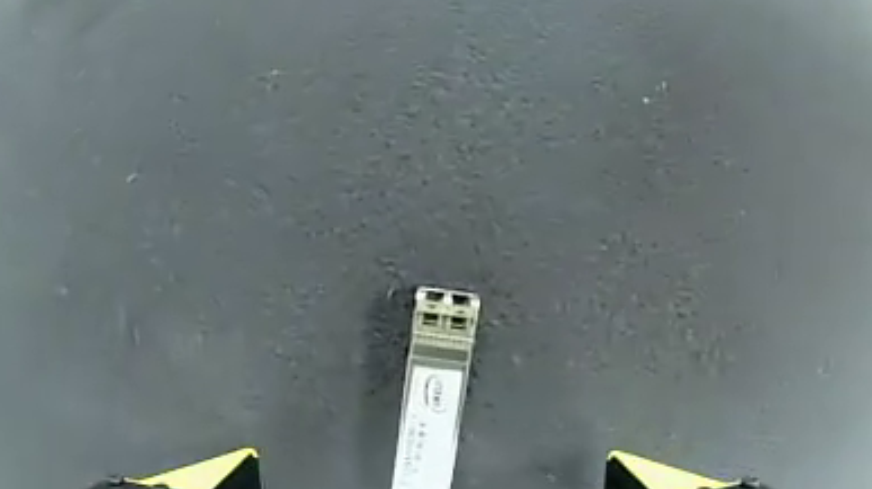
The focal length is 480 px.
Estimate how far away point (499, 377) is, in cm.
11.2
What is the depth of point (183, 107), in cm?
11.4
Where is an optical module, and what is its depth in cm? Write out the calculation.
Pixel: (431, 406)
Opposite edges: (402, 403), (462, 410)
Span in the image = sqrt((462 - 402)**2 + (410 - 403)**2) = 60 px
True span ~ 1.4 cm
Distance from the camera = focal length * true span / span in the image = 480 * 1.4 / 60 = 11.2 cm
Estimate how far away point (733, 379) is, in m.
0.11
